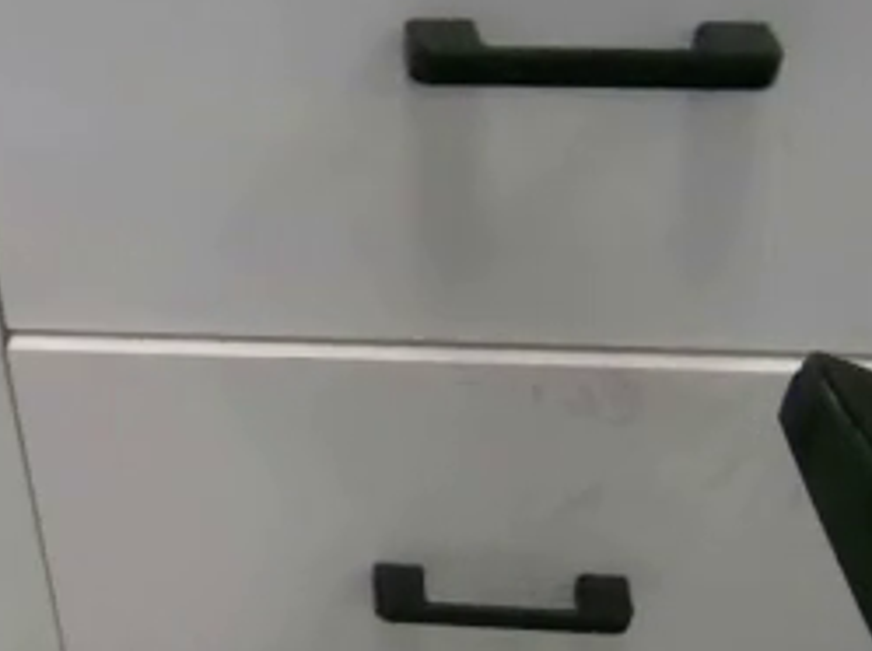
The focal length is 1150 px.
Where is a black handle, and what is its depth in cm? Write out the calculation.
Position in the image: (730, 57)
Edges: (407, 52), (778, 56)
Span in the image = sqrt((778 - 407)^2 + (56 - 52)^2) = 371 px
Actual span: about 9.9 cm
Distance = focal length * actual span / span in the image = 1150 * 9.9 / 371 = 30.7 cm
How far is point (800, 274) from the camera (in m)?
0.367
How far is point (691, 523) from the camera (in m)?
0.432
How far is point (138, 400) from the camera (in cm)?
40.6
